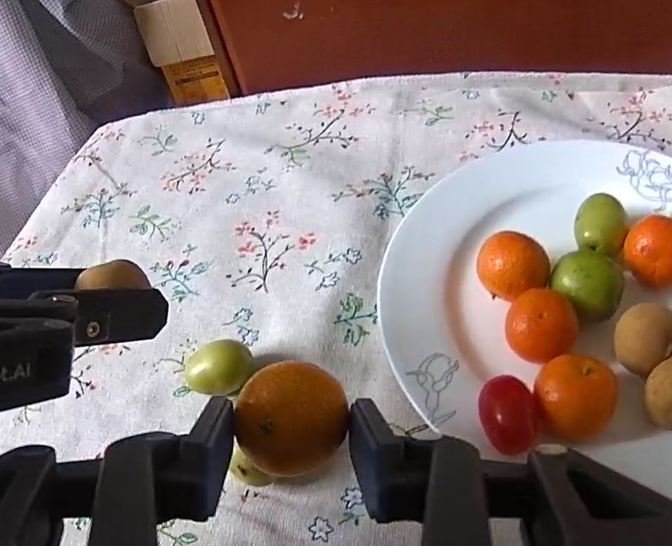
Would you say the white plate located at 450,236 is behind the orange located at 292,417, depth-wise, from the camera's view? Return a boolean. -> true
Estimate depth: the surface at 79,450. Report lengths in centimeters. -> 24.0
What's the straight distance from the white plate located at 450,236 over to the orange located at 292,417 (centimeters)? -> 16.2
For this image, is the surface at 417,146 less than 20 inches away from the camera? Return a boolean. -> true
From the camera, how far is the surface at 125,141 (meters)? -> 0.418
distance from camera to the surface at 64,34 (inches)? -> 19.5
